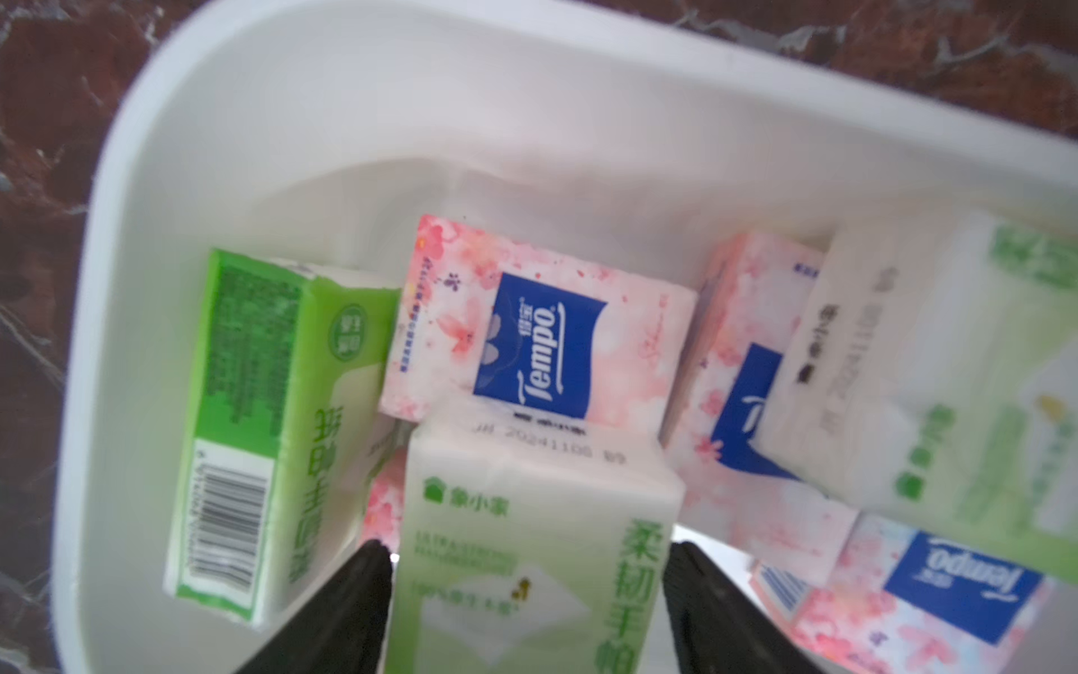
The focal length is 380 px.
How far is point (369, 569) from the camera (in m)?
0.083
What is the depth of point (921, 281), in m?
0.064
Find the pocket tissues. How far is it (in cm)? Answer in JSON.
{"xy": [543, 344], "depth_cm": 9.6}
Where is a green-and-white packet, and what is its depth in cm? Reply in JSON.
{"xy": [526, 512], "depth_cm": 7.1}
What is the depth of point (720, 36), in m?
0.115
